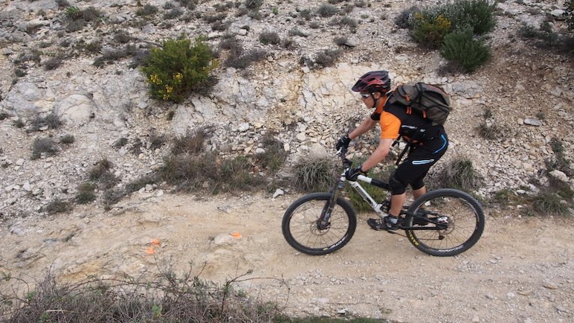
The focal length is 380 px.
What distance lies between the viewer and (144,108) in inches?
360

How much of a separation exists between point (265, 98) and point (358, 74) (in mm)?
2299

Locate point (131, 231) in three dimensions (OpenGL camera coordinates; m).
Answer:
(-2.60, -1.16, -6.31)

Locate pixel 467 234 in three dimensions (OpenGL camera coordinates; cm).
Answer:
(245, -99, -511)

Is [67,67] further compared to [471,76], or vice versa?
[67,67]

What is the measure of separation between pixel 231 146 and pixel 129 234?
2835mm

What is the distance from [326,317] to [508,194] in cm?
403

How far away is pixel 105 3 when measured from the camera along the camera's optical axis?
42.0 feet

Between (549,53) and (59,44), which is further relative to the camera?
(59,44)

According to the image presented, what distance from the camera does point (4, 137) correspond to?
8.78m

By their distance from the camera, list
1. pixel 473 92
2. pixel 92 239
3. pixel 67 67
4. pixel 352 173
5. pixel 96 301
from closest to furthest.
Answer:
pixel 96 301 → pixel 352 173 → pixel 92 239 → pixel 473 92 → pixel 67 67

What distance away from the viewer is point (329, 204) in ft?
16.2

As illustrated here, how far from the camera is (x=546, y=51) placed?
8.37 m

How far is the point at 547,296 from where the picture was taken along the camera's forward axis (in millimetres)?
4355

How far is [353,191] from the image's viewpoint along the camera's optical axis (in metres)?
6.34

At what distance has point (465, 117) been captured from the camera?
7.87m

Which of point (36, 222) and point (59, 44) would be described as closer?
point (36, 222)

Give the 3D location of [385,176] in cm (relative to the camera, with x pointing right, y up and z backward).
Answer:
(180, -26, -684)

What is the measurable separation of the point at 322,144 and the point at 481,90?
3.69 metres

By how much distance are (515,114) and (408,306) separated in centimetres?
536

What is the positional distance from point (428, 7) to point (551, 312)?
8.57 m

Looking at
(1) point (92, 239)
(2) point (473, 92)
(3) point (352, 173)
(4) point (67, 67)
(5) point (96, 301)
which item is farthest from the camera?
(4) point (67, 67)

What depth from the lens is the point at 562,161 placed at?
6757 mm
